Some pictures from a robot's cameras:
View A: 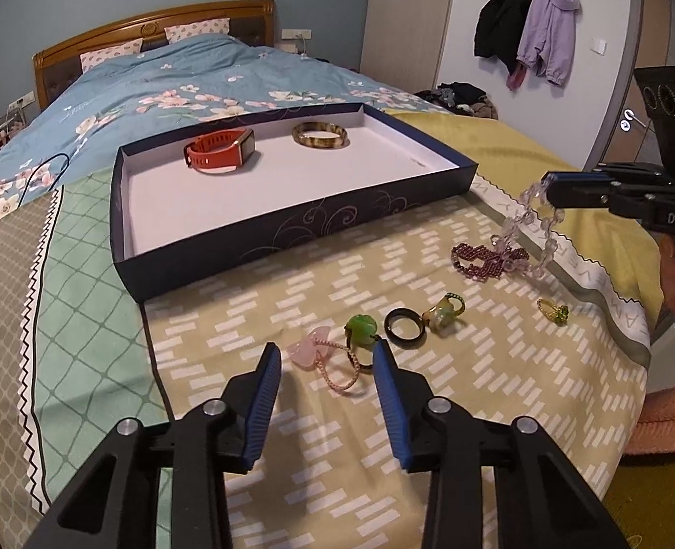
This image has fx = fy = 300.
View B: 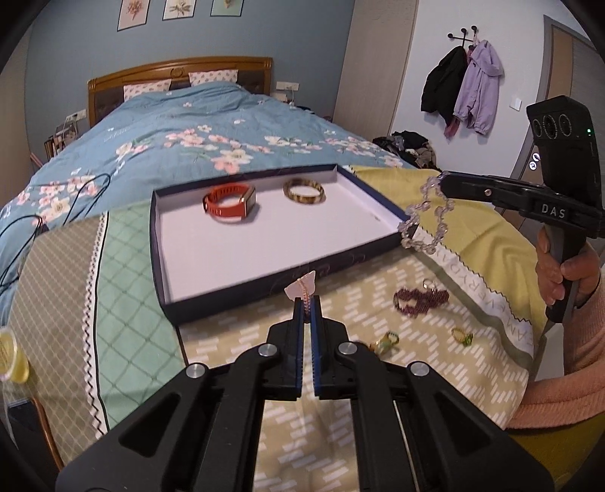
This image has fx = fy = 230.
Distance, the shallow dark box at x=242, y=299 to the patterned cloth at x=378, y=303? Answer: 12.6 cm
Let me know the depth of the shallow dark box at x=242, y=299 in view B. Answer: 18.1 cm
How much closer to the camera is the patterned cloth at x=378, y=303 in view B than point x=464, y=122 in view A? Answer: 24.6 cm
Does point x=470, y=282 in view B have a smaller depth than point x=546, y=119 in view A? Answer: yes
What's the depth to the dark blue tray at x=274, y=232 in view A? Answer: 17.0 cm
